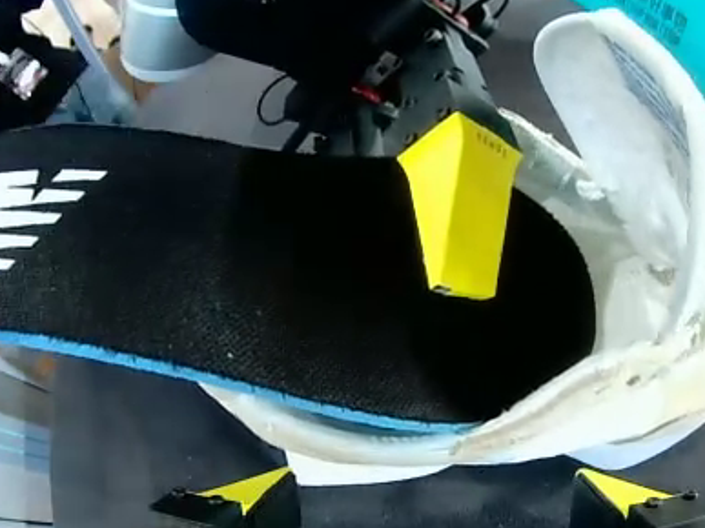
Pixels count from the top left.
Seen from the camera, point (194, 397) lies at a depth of 21.3cm.
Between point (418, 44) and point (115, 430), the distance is 28.2cm.
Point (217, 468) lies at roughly 18.7cm from the camera.
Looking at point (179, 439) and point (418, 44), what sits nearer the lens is point (418, 44).
